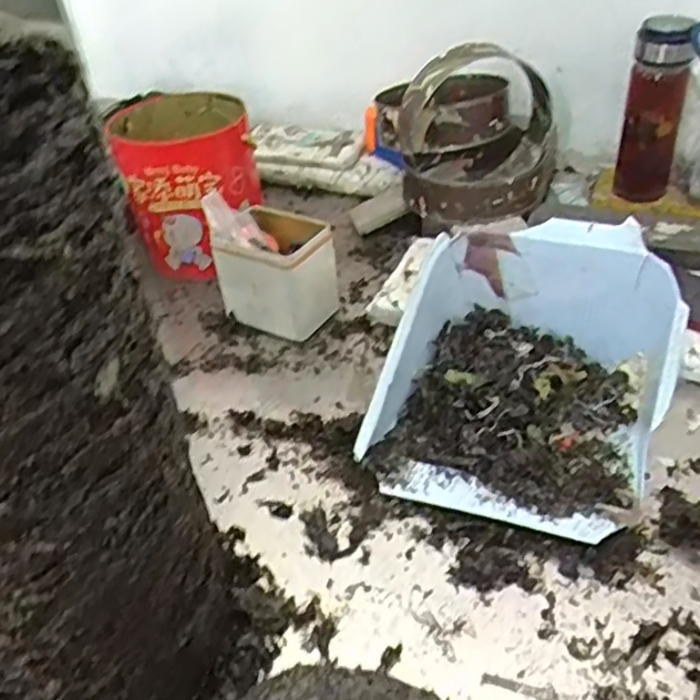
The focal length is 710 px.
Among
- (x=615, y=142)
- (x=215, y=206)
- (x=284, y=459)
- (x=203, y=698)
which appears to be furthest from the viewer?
(x=615, y=142)

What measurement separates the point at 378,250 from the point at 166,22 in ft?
1.77

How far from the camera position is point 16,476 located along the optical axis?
0.955ft

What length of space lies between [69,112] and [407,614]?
0.42 metres

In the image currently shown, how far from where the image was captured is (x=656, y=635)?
492 mm

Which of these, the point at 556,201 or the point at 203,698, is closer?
the point at 203,698

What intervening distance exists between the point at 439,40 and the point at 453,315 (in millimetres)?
479

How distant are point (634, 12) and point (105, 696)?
79.4 centimetres

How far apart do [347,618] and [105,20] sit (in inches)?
39.97

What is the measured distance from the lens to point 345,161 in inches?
39.50

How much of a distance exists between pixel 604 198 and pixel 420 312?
14.57 inches

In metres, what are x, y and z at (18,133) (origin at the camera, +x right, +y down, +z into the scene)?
(-0.107, -0.070, 0.229)

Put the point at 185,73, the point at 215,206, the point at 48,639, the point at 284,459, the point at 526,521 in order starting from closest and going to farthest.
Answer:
1. the point at 48,639
2. the point at 526,521
3. the point at 284,459
4. the point at 215,206
5. the point at 185,73

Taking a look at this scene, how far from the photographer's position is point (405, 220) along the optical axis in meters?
0.91

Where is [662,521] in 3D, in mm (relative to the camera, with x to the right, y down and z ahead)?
(247, 135, 559)

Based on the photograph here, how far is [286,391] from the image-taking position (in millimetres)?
738

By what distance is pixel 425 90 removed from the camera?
30.62 inches

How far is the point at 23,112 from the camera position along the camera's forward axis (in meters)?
0.23

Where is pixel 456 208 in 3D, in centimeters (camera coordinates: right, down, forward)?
(12.3, -16.3, 81.8)

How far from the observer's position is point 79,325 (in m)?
0.28

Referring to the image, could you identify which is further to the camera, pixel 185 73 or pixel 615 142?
pixel 185 73

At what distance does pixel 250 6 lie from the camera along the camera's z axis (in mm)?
1042

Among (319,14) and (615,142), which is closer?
(615,142)
